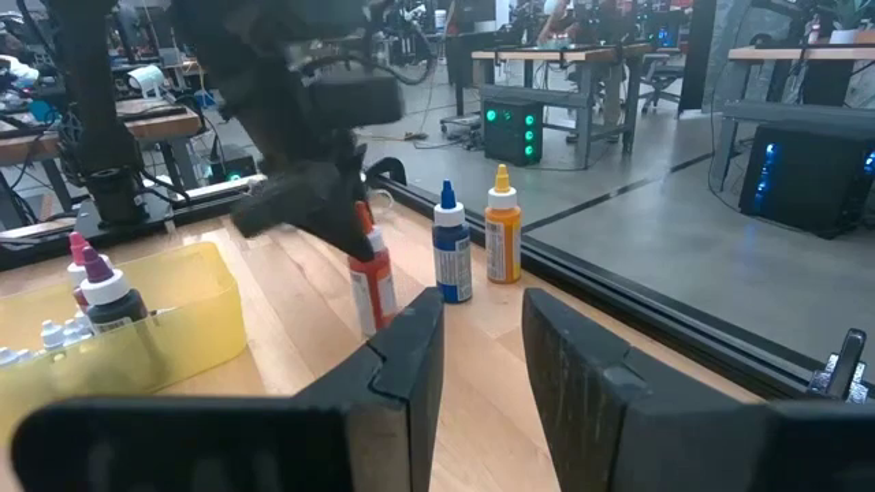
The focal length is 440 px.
Prompt: Quick question, how long is the orange bottle located at x=505, y=227?
(a) 4.8 inches
(b) 3.2 inches
Response: a

Prompt: how far between the orange bottle located at x=505, y=227 and the blue bottle located at x=451, y=246
(a) 1.7 inches
(b) 2.5 inches
Response: b

Prompt: Please check if the blue bottle located at x=451, y=246's width goes beyond 0.7 inches.
(a) Yes
(b) No
Response: a

Prompt: Please tell me the depth of the orange bottle located at x=505, y=227 as seen from the camera.
(a) 27.5 inches
(b) 17.0 inches
Response: b

Prompt: Let me know the length of the blue bottle located at x=451, y=246.
(a) 4.7 inches
(b) 2.7 inches
Response: a

Prompt: What does the orange bottle located at x=505, y=227 measure across?
(a) 1.3 inches
(b) 2.5 inches
Response: a

Prompt: Looking at this photo, what's the depth of the blue bottle located at x=451, y=246?
(a) 28.3 inches
(b) 15.9 inches
(c) 50.5 inches
(d) 89.9 inches
Response: b

